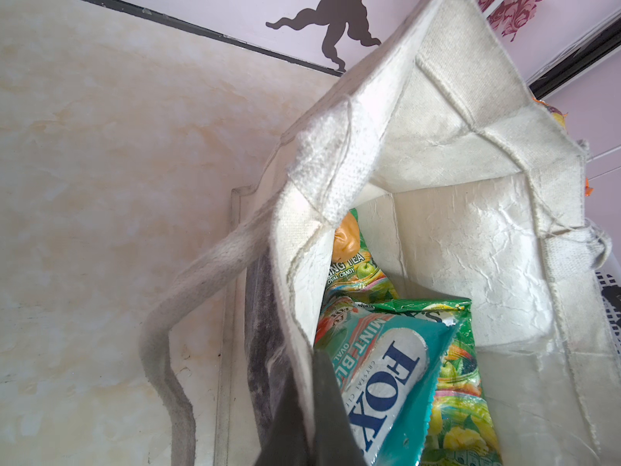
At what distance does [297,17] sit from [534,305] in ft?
1.764

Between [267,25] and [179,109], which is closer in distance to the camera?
[179,109]

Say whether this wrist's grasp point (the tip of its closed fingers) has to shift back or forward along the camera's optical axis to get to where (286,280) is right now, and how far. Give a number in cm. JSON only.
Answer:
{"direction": "back", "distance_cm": 1.9}

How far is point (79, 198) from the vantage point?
0.283 meters

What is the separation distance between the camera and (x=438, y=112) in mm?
148

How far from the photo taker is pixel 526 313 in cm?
23.1

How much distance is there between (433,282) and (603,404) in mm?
138

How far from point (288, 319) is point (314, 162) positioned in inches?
1.78

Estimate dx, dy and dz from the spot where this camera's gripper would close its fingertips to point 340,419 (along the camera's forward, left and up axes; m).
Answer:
(-0.029, -0.010, 0.004)

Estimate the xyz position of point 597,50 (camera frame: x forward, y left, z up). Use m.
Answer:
(0.603, -0.670, 0.400)

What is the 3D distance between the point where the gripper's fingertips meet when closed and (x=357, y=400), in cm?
8.5

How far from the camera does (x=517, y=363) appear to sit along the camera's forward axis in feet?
0.796

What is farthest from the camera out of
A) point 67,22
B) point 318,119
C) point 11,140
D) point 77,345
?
point 67,22

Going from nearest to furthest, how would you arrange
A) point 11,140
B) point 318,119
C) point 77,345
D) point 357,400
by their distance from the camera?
1. point 318,119
2. point 357,400
3. point 77,345
4. point 11,140

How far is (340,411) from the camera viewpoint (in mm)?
70

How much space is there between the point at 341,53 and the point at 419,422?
607 mm

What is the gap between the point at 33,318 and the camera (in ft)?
0.790

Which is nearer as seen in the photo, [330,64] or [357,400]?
[357,400]

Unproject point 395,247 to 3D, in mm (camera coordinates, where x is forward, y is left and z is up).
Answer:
(312, -100, -15)

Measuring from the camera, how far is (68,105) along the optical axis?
1.004 feet

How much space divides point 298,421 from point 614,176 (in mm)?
898

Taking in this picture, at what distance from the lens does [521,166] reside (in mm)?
177

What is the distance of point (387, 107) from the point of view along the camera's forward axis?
0.097m

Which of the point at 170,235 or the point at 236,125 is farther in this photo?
the point at 236,125

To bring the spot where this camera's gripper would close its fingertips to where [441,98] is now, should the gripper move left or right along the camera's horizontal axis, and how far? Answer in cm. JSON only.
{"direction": "right", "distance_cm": 7.3}

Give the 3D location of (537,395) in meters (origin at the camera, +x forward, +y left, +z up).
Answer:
(0.228, -0.191, -0.128)

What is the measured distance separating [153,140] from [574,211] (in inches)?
17.19
